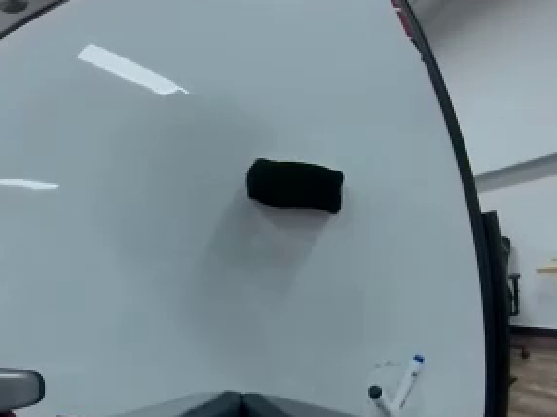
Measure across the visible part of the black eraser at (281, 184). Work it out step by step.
Real size ≈ 11.9 cm
Edge pixels: (245, 181), (342, 191)
Size in pixels = √((342 - 245)² + (191 - 181)²) = 98 px
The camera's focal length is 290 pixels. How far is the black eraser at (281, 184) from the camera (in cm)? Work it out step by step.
Depth = focal length × real size / size in pixels = 290 × 11.9 / 98 = 35.2 cm
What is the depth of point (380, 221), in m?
0.37
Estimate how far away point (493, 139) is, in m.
2.05
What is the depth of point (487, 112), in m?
2.03
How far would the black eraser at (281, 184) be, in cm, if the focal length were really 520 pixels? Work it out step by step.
Depth = focal length × real size / size in pixels = 520 × 11.9 / 98 = 63.1 cm
